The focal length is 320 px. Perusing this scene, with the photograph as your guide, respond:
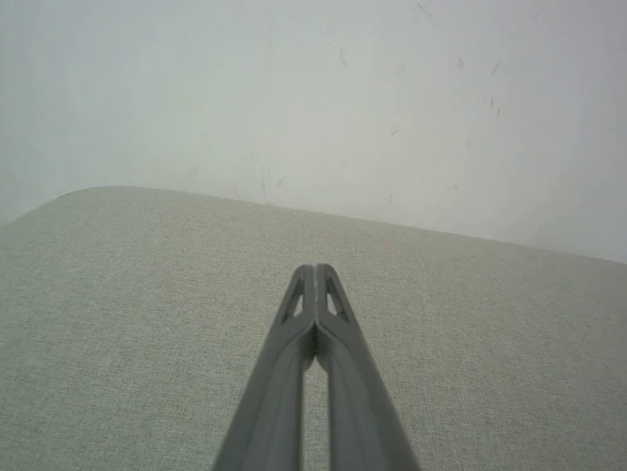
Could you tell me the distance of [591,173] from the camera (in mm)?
621

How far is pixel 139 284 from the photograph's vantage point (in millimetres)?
301

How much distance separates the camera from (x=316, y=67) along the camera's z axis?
0.56 meters

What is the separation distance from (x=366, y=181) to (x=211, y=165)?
317 mm

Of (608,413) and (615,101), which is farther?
(615,101)

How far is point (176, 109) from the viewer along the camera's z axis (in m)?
0.61

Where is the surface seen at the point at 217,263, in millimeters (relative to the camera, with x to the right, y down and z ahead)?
(-101, 29, 340)

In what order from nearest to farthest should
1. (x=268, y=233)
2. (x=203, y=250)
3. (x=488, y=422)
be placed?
(x=488, y=422)
(x=203, y=250)
(x=268, y=233)

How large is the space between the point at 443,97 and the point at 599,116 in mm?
307

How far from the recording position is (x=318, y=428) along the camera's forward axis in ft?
0.67

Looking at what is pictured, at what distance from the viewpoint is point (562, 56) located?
1.739ft

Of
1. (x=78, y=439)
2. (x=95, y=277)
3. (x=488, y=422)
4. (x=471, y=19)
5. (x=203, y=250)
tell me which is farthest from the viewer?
(x=471, y=19)

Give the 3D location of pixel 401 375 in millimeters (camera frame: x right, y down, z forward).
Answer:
(69, 110, 244)

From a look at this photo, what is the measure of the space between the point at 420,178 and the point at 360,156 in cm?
13.2

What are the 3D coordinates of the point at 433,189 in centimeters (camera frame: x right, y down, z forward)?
(24.7, -9.5, 65.6)

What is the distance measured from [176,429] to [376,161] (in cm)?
55.6

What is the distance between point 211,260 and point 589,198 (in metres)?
0.76

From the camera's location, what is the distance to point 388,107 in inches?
23.15

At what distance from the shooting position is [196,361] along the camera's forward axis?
0.777 feet

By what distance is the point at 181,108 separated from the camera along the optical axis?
61.2 centimetres

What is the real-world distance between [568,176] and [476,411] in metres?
0.62

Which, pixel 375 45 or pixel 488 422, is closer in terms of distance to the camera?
pixel 488 422

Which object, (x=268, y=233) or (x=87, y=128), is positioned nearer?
(x=268, y=233)
